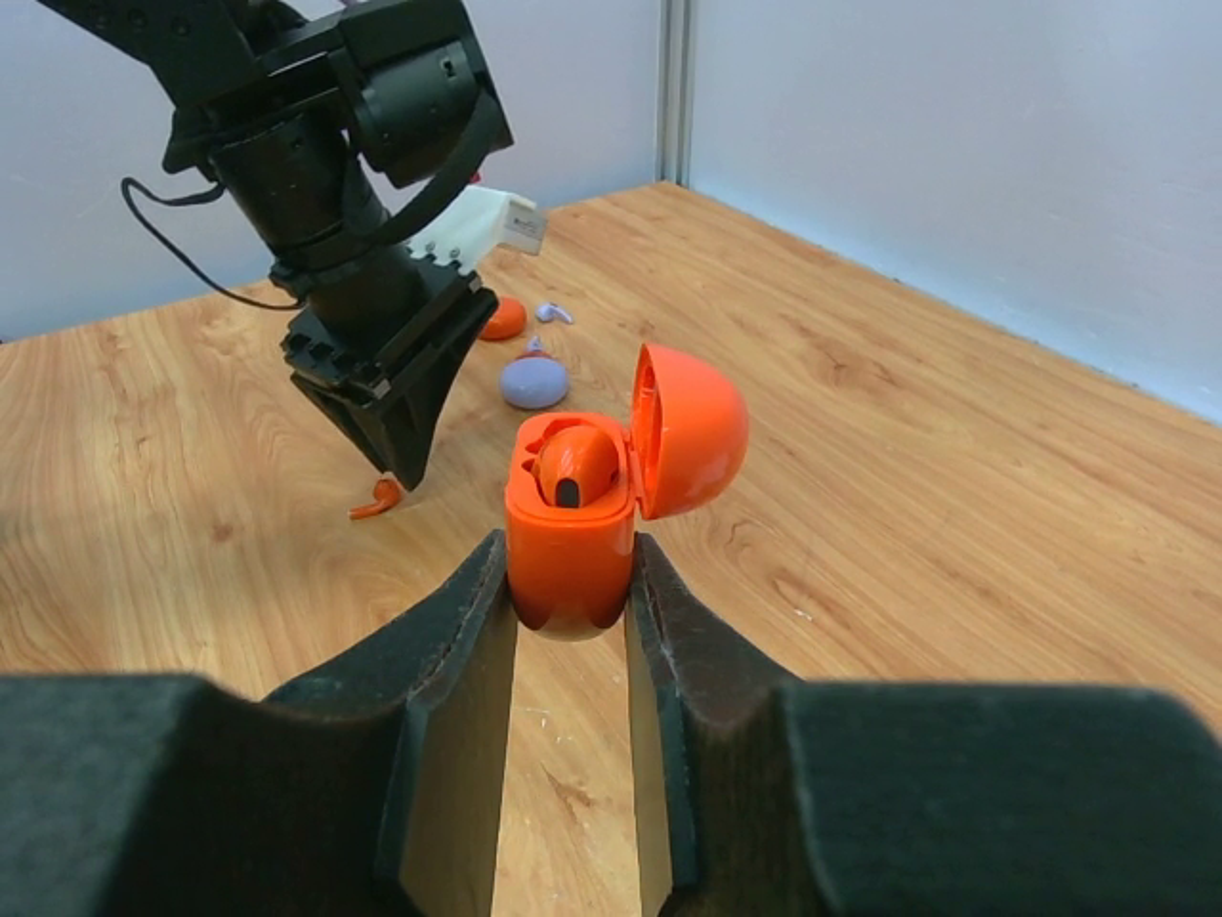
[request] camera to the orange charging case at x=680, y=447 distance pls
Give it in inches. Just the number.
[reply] 4.2
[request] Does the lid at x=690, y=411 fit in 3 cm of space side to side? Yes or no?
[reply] yes
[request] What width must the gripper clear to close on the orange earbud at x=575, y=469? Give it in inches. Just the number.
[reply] 0.5
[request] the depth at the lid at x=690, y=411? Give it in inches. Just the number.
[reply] 4.3
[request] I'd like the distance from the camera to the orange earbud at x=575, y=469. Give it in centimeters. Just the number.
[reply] 11.1
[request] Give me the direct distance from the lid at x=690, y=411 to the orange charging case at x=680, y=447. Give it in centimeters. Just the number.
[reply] 0.6
